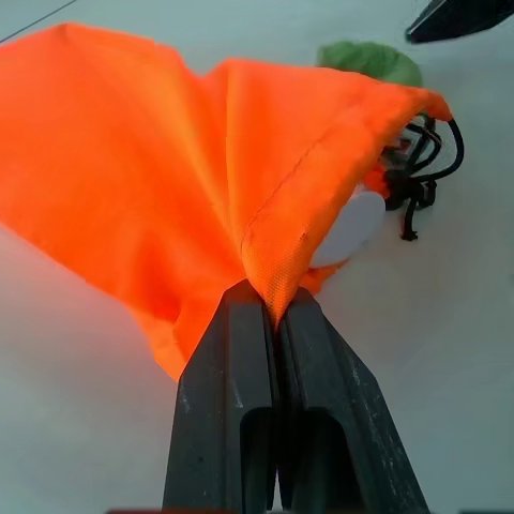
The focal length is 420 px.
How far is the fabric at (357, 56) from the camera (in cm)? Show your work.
True size ~ 4.8 cm
Opposite edges: (321, 48), (418, 71)
Size in the image = sqrt((418 - 321)**2 + (71 - 48)**2) = 100 px
Depth = focal length * true size / size in the image = 420 * 4.8 / 100 = 20.2 cm
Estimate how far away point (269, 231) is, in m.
0.090
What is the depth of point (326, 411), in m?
0.060
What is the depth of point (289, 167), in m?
0.111
